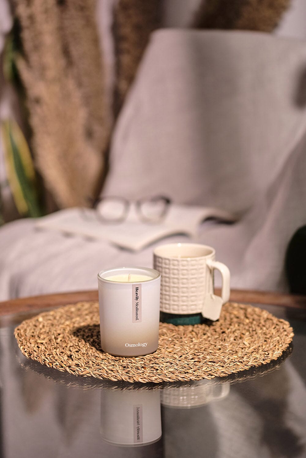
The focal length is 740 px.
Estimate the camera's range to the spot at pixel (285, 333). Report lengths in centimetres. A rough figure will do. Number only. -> 86
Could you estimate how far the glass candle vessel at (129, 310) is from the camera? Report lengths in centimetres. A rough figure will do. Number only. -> 78
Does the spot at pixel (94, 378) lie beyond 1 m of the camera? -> no
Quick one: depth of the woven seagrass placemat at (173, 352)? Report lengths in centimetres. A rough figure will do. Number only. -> 80
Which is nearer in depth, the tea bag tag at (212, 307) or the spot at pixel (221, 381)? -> spot at pixel (221, 381)
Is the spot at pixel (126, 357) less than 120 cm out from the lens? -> yes
